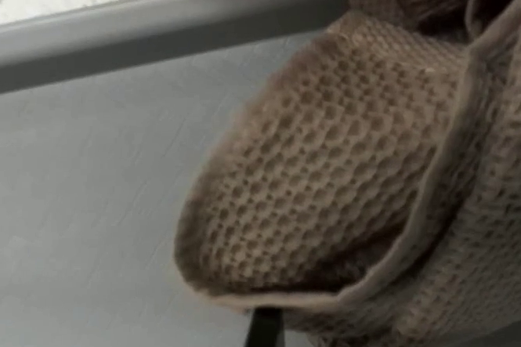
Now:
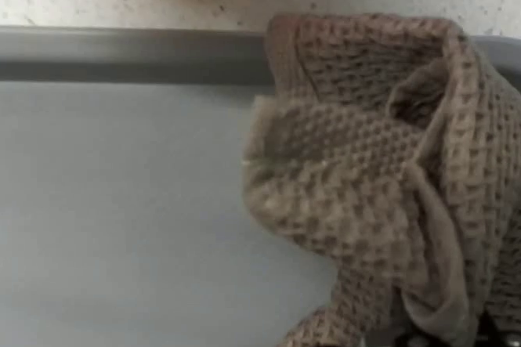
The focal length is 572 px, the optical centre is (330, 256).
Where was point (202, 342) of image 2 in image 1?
hidden
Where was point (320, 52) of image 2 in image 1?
out of view
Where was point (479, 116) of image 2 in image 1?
moved
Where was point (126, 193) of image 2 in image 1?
hidden
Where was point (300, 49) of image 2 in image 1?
out of view
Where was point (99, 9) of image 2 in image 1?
out of view
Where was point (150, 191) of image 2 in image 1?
hidden
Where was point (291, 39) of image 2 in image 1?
out of view
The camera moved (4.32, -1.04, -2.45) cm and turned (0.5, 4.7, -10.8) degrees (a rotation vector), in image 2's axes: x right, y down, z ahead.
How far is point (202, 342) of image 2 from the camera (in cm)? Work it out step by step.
Match in image 1: hidden, so can't triangulate
Estimated depth: about 26.6 cm
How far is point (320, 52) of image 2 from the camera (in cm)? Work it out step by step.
Match in image 1: out of view, so can't triangulate
Estimated depth: about 15.5 cm
